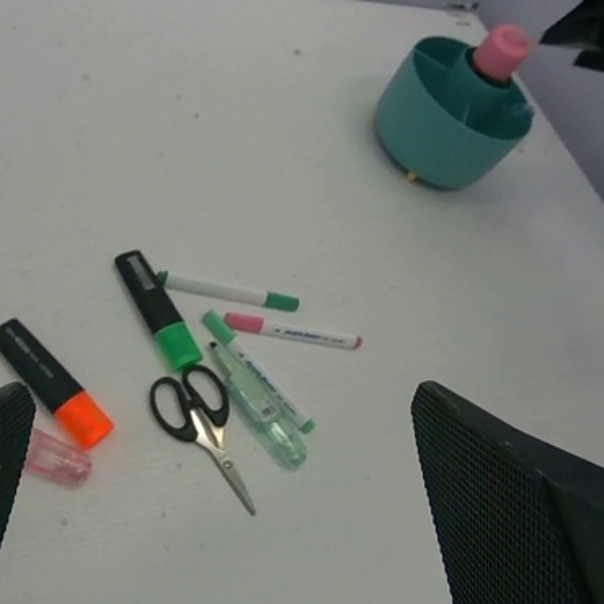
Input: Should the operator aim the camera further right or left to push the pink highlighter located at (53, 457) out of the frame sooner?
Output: Right.
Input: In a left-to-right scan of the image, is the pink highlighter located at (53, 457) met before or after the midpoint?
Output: Before.
